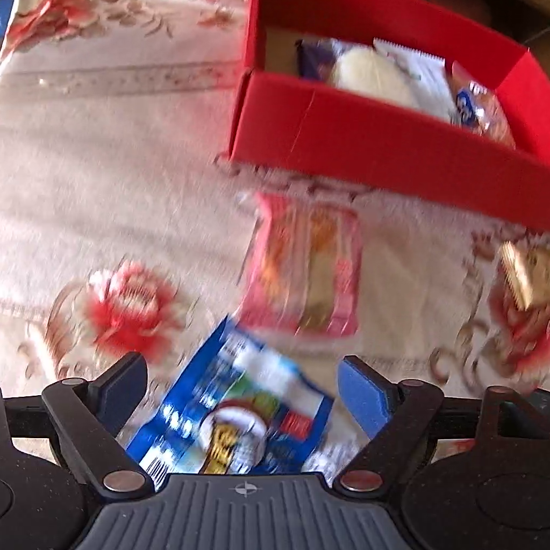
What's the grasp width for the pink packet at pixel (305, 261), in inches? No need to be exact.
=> 2 inches.
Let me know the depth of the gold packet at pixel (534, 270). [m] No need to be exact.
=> 0.24 meters.
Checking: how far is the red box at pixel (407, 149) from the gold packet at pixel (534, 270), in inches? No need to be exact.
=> 6 inches.
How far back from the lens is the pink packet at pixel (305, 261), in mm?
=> 186 millimeters.
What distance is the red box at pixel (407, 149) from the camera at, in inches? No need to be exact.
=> 8 inches.
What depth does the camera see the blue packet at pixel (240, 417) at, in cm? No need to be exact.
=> 16 centimeters.
